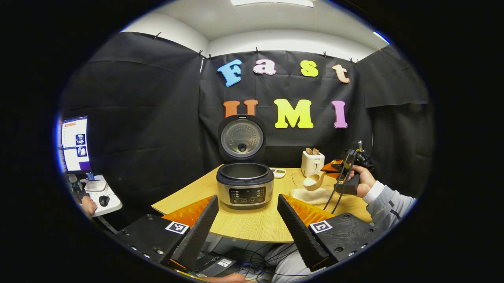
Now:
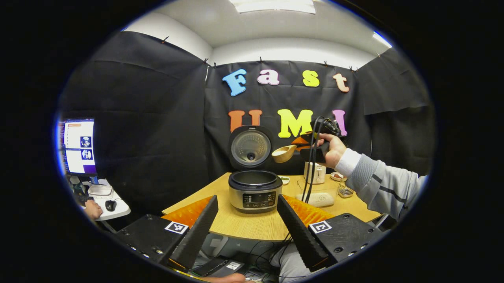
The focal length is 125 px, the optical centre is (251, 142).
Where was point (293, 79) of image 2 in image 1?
[290, 69]
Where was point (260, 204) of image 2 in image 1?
[249, 200]
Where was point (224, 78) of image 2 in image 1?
[219, 69]
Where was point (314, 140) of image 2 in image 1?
moved
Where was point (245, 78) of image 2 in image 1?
[240, 68]
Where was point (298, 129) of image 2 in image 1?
[296, 120]
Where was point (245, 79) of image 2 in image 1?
[240, 69]
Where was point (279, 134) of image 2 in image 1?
[276, 125]
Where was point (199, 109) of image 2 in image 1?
[193, 100]
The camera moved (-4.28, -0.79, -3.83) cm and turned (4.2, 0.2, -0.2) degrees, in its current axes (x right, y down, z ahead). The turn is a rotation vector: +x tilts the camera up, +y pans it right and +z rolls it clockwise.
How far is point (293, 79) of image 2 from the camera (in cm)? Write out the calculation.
Match in image 1: (290, 69)
Lens distortion: too large to triangulate
Depth: about 106.7 cm
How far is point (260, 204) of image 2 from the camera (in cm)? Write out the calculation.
Match in image 1: (249, 200)
Lens distortion: too large to triangulate
Depth: about 41.5 cm
